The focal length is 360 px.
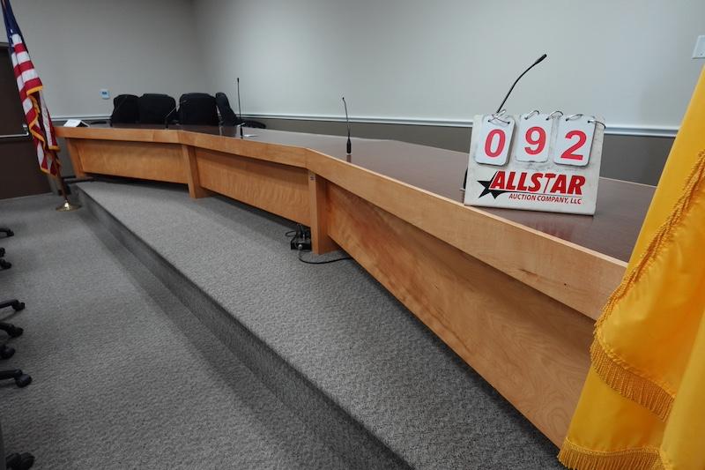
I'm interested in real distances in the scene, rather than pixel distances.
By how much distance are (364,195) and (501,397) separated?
0.72m

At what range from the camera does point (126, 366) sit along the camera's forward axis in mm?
1455

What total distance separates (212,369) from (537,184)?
133cm

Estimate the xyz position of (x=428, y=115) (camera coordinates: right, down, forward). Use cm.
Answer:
(64, -100, 301)

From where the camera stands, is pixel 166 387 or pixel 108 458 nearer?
pixel 108 458

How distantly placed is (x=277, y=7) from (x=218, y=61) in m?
1.65

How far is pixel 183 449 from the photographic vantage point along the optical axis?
3.61 ft

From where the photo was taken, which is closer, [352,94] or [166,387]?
[166,387]

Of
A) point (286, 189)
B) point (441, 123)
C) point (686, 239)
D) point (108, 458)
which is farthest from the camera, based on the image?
point (441, 123)

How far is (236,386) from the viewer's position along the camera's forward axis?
52.4 inches

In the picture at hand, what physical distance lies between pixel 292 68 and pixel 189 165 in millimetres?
2124

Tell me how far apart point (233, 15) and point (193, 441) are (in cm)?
532

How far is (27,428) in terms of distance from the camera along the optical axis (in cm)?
120

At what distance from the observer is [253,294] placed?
1.49 m

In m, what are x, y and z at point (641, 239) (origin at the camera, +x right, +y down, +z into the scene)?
(0.37, 0.01, 0.45)

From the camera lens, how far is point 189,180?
2.86 metres

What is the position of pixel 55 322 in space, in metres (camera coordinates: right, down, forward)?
(-1.47, 0.43, 1.78)

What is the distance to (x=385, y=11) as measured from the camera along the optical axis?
3.08m

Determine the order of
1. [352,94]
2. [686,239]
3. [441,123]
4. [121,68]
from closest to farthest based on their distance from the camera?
[686,239]
[441,123]
[352,94]
[121,68]

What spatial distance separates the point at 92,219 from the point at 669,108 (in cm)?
432

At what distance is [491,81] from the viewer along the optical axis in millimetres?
2537

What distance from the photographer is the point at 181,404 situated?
126 centimetres

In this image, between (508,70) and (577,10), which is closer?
(577,10)
